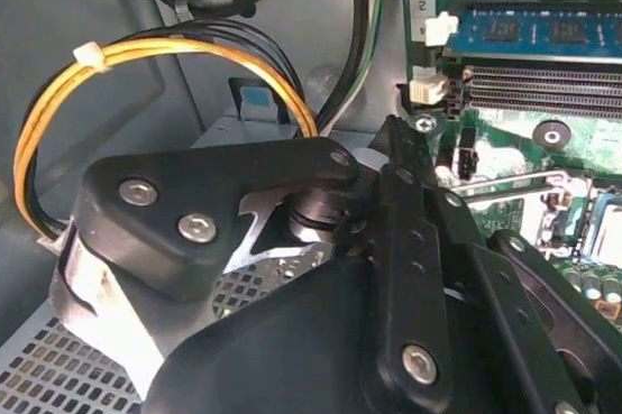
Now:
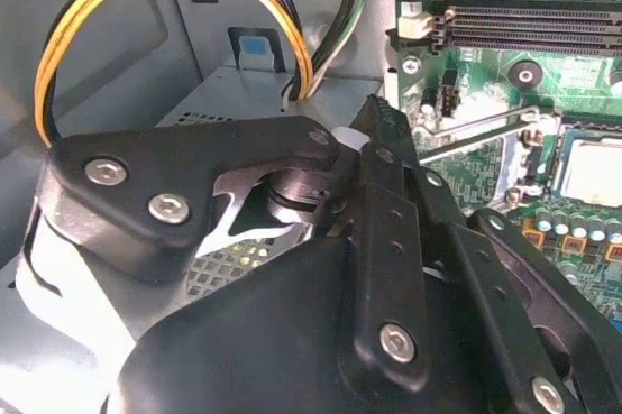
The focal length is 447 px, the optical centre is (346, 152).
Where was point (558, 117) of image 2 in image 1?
[589, 179]
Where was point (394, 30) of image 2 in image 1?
[406, 89]
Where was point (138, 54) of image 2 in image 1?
[133, 111]
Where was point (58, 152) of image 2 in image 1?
on the gripper
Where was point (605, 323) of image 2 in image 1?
on the gripper
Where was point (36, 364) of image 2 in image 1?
out of view
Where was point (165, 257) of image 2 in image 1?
on the gripper
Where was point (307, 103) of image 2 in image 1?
hidden
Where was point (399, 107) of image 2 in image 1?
hidden
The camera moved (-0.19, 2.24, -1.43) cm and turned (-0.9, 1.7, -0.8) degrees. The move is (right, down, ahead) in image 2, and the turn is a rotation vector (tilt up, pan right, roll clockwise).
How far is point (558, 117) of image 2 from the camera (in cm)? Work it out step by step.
Match in image 1: (589, 179)
Lens distortion: small
Corrected for the turn = (589, 179) rotated by (0.9, -1.7, 0.8) degrees = (572, 175)
Parallax in y = 175 - 117 = 58 px
Pixels from centre = 175 - 152 = 23 px
Depth = (focal length * move down - pixels from centre * move ahead) / parallax = (447 * 2.24 - 23 * (-1.43)) / 58 = (1001.28 - (-32.89)) / 58 = 1034.17 / 58 = 17.8 cm
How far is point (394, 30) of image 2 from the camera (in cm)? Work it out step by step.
Match in image 1: (406, 89)
Lens distortion: small
Corrected for the turn = (406, 89) rotated by (0.9, -1.7, 0.8) degrees = (394, 83)
Parallax in y = 83 - 30 = 53 px
Pixels from centre = 83 - 152 = -69 px
Depth = (focal length * move down - pixels from centre * move ahead) / parallax = (447 * 2.24 - (-69) * (-1.43)) / 53 = (1001.28 - 98.67) / 53 = 902.61 / 53 = 17.0 cm
